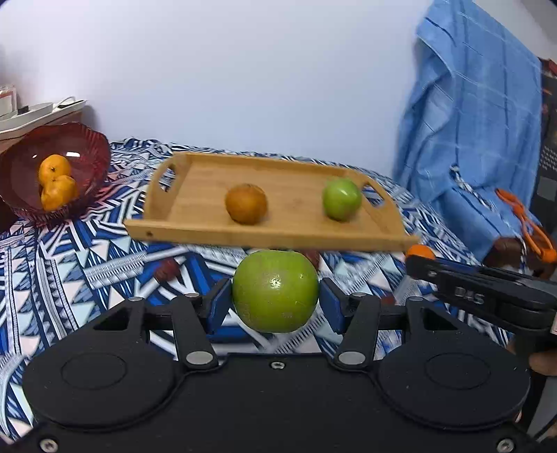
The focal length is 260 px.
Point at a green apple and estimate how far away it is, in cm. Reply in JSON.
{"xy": [275, 291], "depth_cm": 13.0}
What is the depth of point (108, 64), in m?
0.502
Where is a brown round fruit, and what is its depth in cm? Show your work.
Pixel: (246, 203)
Opposite edges: (224, 204), (267, 204)
Span in the image = 267 - 224 = 43 px
Actual span ≈ 5.2 cm
Depth = focal length · actual span / span in the image = 260 · 5.2 / 43 = 31.4 cm
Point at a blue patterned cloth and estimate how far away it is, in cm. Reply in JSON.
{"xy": [70, 261], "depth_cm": 23.2}
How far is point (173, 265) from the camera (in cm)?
24.2
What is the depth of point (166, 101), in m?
0.597
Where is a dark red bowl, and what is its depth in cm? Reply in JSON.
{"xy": [87, 146], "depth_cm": 36.5}
